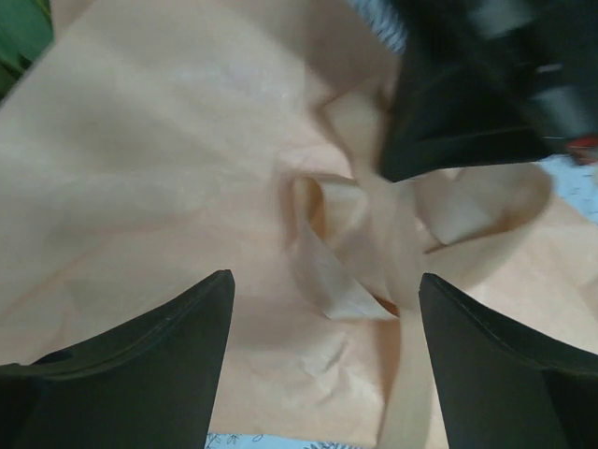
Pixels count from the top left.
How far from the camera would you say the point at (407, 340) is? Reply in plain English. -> The point at (407, 340) sits about 19.4 centimeters away.
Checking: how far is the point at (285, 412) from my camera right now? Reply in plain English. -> Its depth is about 20.3 centimeters.
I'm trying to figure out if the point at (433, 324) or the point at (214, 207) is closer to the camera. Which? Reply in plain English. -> Pretty sure it's the point at (433, 324).
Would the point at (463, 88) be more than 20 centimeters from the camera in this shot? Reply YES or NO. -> NO
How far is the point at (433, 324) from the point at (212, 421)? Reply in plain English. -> Straight line: 13.4 centimeters.
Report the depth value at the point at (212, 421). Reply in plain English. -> Estimated at 20.4 centimeters.
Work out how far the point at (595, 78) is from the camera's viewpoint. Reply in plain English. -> That's 9.4 centimeters.
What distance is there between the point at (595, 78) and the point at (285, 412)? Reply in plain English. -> Best guess: 18.9 centimeters.
